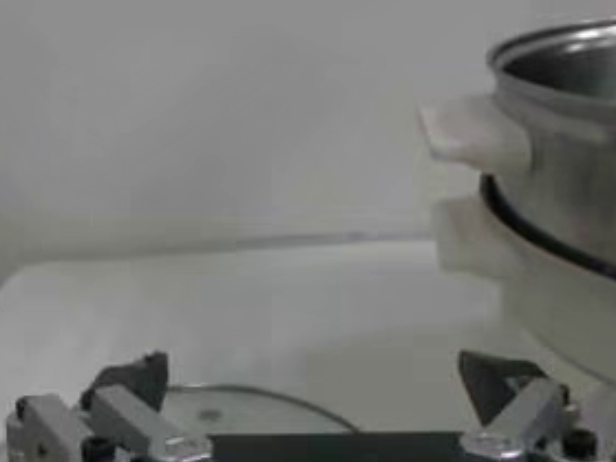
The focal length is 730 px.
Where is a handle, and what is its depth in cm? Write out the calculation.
Location: (475, 138)
Opposite edges: (425, 134), (528, 134)
Size in pixels = 528 - 425 = 103 px
Actual size ≈ 4.9 cm
Distance from the camera = focal length * actual size / size in pixels = 730 * 4.9 / 103 = 34.7 cm
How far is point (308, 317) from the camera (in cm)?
58.3
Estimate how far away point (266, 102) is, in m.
0.674
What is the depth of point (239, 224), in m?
0.717
